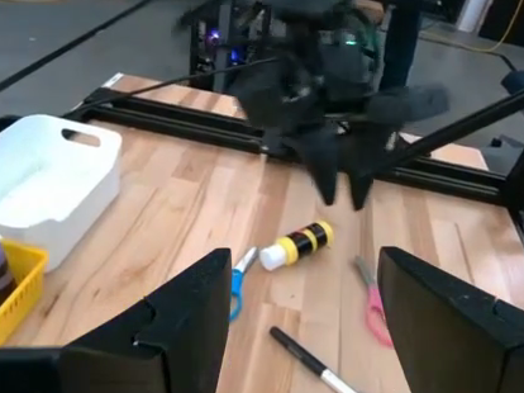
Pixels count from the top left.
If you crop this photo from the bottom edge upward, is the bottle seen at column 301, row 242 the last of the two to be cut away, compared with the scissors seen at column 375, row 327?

yes

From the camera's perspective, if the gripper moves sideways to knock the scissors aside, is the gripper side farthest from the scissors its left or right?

left

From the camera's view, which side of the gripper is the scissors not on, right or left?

left

